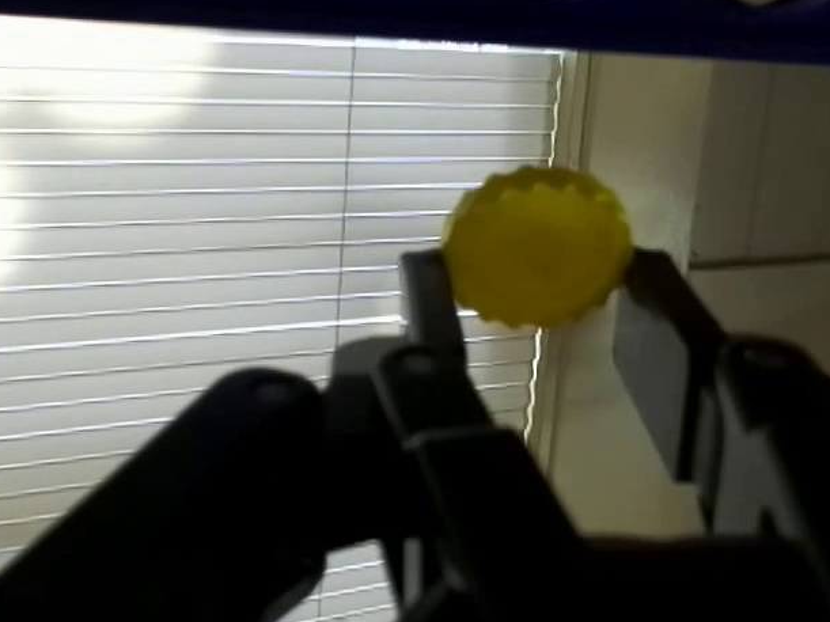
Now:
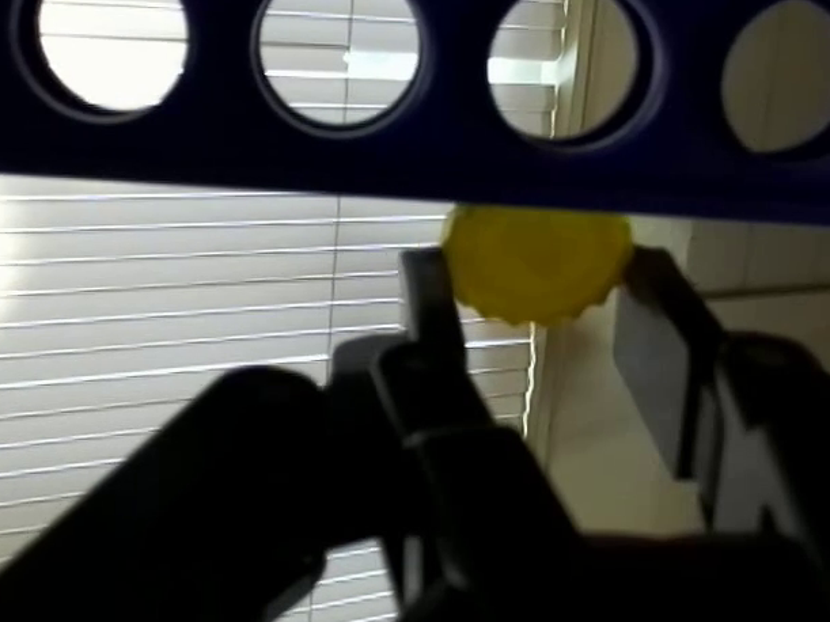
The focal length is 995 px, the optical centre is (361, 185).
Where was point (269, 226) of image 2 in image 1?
[277, 192]
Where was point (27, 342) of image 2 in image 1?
[41, 305]
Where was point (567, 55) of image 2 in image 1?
hidden
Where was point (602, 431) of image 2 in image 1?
[607, 398]
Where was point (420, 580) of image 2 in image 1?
on the gripper
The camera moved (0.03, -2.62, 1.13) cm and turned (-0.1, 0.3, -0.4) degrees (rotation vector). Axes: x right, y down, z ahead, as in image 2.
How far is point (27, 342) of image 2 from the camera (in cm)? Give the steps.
Same point in image 1: (41, 305)
Lens distortion: small
Without the rotation = (41, 305) rotated by (0.1, -0.3, 0.4) degrees = (34, 301)
Disparity in y = 301 - 342 = -41 px
Pixels from centre = 301 - 185 = 116 px
Depth = (focal length * move down - pixels from centre * move ahead) / disparity = (995 * (-2.62) - 116 * 1.13) / (-41) = (-2606.9 - 131.08) / (-41) = -2737.98 / (-41) = 66.8 cm
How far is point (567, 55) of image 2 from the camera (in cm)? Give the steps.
Same point in image 1: hidden, so can't triangulate
Estimated depth: about 76.0 cm
